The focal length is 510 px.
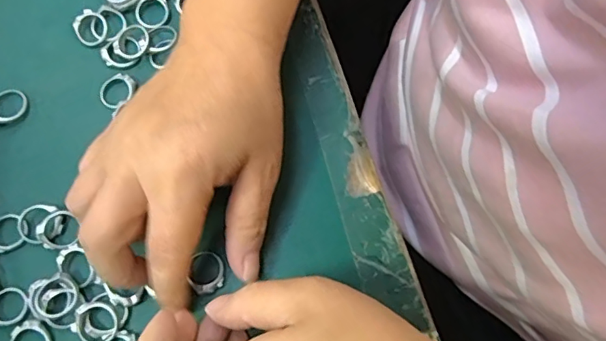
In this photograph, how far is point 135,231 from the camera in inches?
8.87

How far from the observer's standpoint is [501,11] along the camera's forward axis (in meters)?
0.228

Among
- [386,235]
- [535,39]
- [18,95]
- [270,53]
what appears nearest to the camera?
[535,39]

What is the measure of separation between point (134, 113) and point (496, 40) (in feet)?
0.560

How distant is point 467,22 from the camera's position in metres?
0.242

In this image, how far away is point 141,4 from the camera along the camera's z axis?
0.314 meters

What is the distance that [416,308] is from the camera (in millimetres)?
258

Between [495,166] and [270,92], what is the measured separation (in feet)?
0.356

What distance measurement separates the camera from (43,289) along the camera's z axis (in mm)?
256

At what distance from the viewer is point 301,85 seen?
11.72 inches

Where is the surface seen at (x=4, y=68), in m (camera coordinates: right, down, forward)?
(-0.179, -0.061, 0.305)

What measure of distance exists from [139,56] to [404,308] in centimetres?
20.6

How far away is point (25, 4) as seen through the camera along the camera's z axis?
32.0 centimetres

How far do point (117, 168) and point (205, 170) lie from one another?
40 mm

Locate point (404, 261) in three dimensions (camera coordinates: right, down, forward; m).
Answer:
(0.053, 0.048, 0.265)

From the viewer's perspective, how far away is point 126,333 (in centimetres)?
25.4

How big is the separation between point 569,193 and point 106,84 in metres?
0.247

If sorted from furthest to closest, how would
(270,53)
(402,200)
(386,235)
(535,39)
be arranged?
(402,200) > (386,235) > (270,53) > (535,39)

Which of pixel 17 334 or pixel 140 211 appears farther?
pixel 17 334

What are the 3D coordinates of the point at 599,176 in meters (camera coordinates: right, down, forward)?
(0.096, 0.002, 0.165)

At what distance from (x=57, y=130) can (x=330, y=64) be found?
16.2 centimetres

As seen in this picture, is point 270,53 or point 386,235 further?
point 386,235

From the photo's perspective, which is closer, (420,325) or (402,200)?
(420,325)
